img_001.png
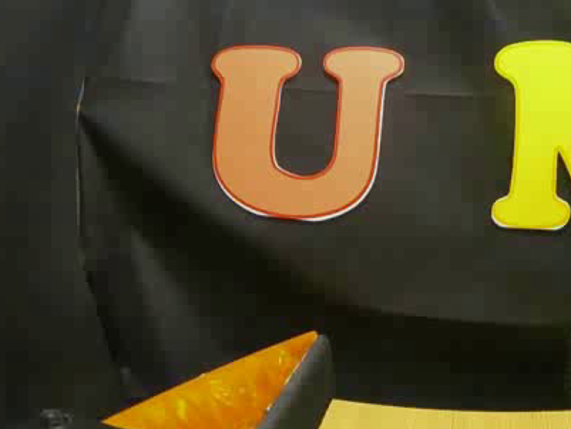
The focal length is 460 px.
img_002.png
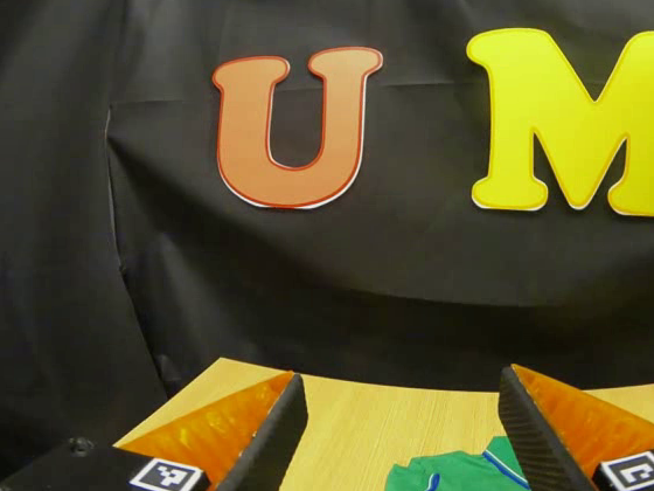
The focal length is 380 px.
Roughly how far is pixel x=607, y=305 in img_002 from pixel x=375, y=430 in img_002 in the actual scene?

40.0 cm

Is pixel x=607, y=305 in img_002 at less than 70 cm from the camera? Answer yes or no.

yes

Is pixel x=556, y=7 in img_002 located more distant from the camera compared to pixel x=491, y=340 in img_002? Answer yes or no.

no

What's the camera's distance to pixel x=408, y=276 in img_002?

54.9 cm

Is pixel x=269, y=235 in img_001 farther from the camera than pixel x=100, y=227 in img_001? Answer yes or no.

no

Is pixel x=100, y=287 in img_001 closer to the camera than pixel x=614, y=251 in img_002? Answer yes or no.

no

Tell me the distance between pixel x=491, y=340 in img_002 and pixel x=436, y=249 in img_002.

19.6 cm

